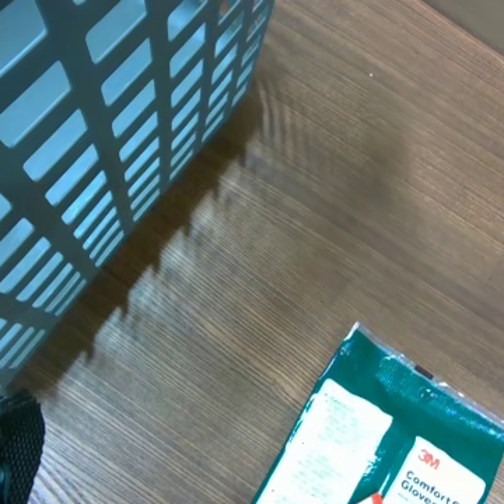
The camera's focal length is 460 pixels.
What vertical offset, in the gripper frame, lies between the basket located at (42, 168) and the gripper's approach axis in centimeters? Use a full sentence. To bring the jaws onto the basket vertically in the wrist view, the gripper should travel 3.0 centimetres up.
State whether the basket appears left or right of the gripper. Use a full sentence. From the hand's current position, the basket is to the left.
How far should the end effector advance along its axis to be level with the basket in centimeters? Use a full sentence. In the gripper's forward direction, the gap from the tips to the basket measures 8.0 centimetres.
